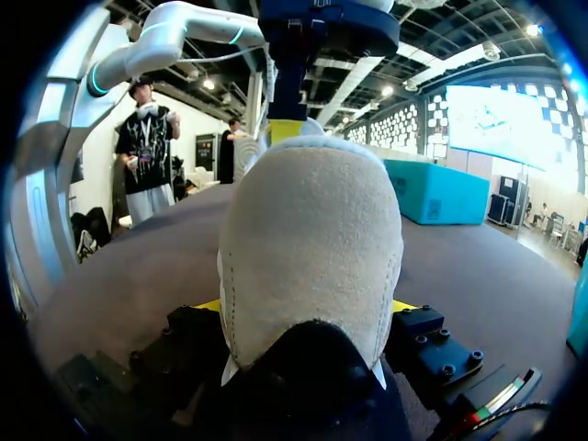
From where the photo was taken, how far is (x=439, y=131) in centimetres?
444.8

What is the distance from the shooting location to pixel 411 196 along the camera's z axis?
0.413 meters

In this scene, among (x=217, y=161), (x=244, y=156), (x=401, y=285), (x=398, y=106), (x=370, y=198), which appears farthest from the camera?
(x=398, y=106)

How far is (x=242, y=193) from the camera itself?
0.205ft

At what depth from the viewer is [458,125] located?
45.06 inches

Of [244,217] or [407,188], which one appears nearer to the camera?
[244,217]

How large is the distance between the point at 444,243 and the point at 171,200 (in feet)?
5.484

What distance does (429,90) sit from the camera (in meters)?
4.196

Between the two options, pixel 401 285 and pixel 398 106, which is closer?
pixel 401 285

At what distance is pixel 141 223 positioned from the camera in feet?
1.047

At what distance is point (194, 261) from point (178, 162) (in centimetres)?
359.1

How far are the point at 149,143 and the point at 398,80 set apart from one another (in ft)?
22.194

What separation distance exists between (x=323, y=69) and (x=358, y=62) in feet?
5.108

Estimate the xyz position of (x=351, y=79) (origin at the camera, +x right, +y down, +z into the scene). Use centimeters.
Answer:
(135.7, -446.0, 454.8)

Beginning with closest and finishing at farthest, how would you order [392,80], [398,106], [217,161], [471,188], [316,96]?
[471,188], [217,161], [392,80], [398,106], [316,96]

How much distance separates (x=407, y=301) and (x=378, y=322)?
0.127 meters

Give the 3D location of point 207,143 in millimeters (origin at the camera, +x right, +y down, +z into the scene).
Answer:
(-2553, -2104, 4170)

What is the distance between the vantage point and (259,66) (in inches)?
176.99

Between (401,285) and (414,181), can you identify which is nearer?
(401,285)

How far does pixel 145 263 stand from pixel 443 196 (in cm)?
57.3

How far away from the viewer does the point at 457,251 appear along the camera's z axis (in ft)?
0.843

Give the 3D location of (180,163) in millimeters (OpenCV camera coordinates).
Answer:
(-2294, -1125, 2846)

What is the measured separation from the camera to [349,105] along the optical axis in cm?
644.8
